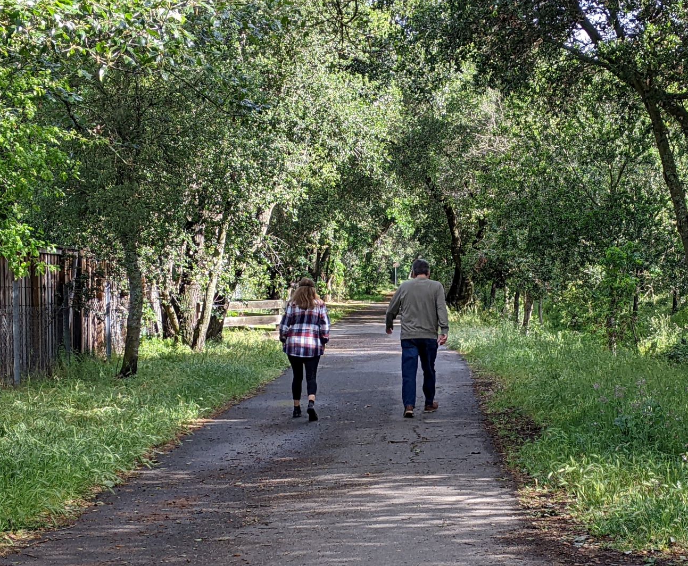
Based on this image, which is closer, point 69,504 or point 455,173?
point 69,504

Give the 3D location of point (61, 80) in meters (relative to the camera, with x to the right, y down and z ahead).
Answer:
(-3.09, -2.22, 9.28)

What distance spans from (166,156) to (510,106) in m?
5.52

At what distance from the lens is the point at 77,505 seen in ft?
21.1

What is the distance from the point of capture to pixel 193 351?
1721cm

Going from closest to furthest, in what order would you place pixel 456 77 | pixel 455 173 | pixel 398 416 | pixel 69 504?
pixel 69 504, pixel 398 416, pixel 456 77, pixel 455 173

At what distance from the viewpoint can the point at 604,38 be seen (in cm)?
1112

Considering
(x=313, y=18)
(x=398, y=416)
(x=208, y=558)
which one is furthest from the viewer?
(x=313, y=18)

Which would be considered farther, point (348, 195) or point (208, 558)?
point (348, 195)

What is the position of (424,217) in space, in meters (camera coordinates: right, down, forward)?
(3.30, -2.66, 34.11)

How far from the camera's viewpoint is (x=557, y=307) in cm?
2127

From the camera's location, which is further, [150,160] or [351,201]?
[351,201]

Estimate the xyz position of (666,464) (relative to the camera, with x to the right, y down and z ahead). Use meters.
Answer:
(2.44, 1.37, 6.22)

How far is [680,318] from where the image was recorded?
26.0 meters

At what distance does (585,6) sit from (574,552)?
7972 mm

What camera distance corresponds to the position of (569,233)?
16.0m

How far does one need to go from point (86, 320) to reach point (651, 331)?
1394 cm

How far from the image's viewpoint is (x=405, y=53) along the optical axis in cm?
1179

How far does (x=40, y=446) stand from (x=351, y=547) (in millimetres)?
3903

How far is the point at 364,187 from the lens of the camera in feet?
89.7

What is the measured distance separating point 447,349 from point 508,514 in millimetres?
14045

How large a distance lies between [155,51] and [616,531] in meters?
5.86

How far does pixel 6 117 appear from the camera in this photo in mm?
8384
